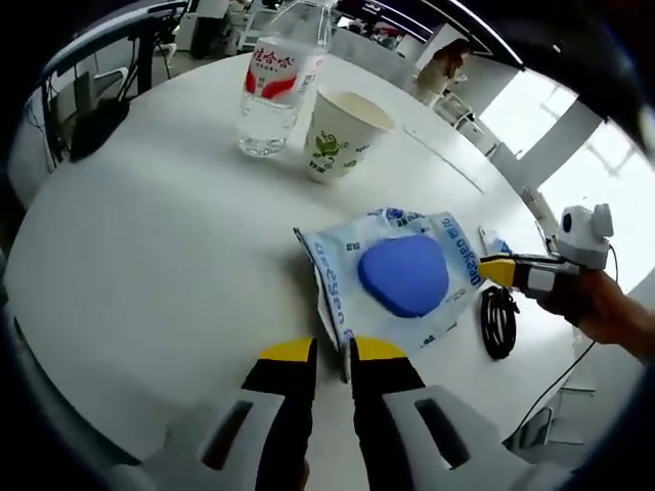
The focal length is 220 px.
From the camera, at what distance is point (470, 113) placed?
231.1cm

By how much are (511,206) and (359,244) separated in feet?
2.79

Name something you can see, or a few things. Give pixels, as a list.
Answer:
- black cable coil (496, 320)
- clear packet (393, 278)
- water bottle (276, 79)

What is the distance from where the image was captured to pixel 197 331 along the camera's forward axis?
101 mm

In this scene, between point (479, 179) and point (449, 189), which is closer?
point (449, 189)

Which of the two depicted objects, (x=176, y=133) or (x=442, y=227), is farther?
(x=442, y=227)

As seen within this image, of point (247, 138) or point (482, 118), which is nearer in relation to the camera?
point (247, 138)

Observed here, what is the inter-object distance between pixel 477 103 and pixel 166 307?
5015 millimetres

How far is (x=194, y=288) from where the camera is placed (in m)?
0.11

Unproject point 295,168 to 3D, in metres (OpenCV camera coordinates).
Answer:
(-0.037, -0.075, 0.201)

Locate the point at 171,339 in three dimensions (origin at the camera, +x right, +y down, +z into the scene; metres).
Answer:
(-0.095, 0.055, 0.091)

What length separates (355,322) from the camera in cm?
14.4

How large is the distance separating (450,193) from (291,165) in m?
0.29

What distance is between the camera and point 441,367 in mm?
156

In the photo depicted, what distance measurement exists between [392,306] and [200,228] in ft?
0.51

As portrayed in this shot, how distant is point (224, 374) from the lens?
0.313 feet

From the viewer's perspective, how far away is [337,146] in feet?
0.54

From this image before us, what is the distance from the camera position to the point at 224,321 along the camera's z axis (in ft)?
0.37
